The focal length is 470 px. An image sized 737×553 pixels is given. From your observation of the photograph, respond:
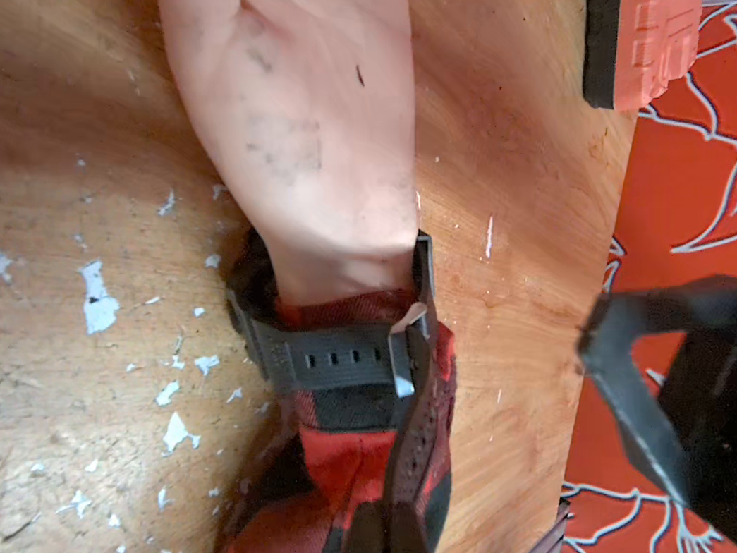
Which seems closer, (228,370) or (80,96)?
(80,96)

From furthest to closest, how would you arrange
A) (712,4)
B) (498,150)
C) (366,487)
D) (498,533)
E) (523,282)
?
1. (712,4)
2. (498,533)
3. (523,282)
4. (498,150)
5. (366,487)

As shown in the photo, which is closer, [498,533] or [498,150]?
[498,150]

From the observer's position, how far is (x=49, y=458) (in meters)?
0.14

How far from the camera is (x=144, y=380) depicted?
155 millimetres

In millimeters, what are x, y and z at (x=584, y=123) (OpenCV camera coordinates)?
(215, -142, 458)

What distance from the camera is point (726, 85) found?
64.6cm

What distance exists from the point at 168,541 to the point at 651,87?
47.2cm

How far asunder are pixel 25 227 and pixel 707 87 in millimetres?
827

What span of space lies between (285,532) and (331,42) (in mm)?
145

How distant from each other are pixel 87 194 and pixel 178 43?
0.161 feet

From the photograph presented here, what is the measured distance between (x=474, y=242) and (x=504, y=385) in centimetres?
14.9

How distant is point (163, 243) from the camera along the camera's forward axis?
0.15m

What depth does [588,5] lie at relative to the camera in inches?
16.11

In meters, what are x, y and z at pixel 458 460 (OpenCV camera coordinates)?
(0.069, 0.129, 0.360)

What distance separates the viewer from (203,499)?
18.3 cm

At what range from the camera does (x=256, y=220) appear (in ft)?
0.44

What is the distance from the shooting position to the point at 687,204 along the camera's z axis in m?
0.66

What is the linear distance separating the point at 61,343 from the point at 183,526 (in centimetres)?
8.2

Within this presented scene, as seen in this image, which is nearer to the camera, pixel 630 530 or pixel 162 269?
pixel 162 269

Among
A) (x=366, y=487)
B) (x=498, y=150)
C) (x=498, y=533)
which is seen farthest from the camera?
(x=498, y=533)

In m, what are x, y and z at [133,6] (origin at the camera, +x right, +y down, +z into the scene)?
(-0.065, -0.070, 0.131)

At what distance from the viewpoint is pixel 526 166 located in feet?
1.20
